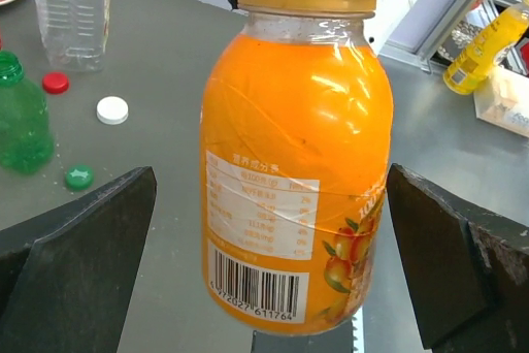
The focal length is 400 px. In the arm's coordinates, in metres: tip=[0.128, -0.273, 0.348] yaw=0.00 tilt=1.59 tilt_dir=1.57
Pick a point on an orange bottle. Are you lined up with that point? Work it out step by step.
Orange bottle: pixel (298, 107)
Where the gripper would land if lowered vertically: (268, 176)
Error right in the picture ≈ -0.006 m (measured in the arm's xy plane; from this camera angle, the point appears right of the landing spot)
Error up in the picture ≈ -0.015 m (measured in the arm's xy plane; from this camera angle, the point appears above the landing spot)
Picture right, in the arm's axes = (cos(yaw), sin(yaw)) = (cos(0.00), sin(0.00)) = (1.000, 0.000)
Picture up, in the arm's axes = (-sin(yaw), cos(yaw)) = (0.000, 1.000)
Move = error right · picture right + error up · picture up = -0.006 · (1.000, 0.000) + (-0.015) · (0.000, 1.000) = (-0.006, -0.015) m
Target = tip + move = (0.128, -0.273) + (-0.006, -0.015) = (0.122, -0.288) m
Distance to move = √((-0.006)² + (-0.015)²) = 0.016 m
Lined up (within 0.02 m)? 0.016 < 0.02, so yes
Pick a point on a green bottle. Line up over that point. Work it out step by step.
Green bottle: pixel (11, 107)
Where the gripper would land if lowered vertically: (268, 176)
Error right in the picture ≈ -0.199 m
Error up in the picture ≈ 0.177 m
Picture right, in the arm's axes = (cos(yaw), sin(yaw)) = (cos(0.00), sin(0.00)) = (1.000, 0.000)
Picture up, in the arm's axes = (-sin(yaw), cos(yaw)) = (0.000, 1.000)
Move = error right · picture right + error up · picture up = -0.199 · (1.000, 0.000) + 0.177 · (0.000, 1.000) = (-0.199, 0.177) m
Target = tip + move = (0.128, -0.273) + (-0.199, 0.177) = (-0.071, -0.096) m
Distance to move = √((-0.199)² + 0.177²) = 0.266 m
Already lined up (within 0.02 m)? 0.266 ≥ 0.02, so no
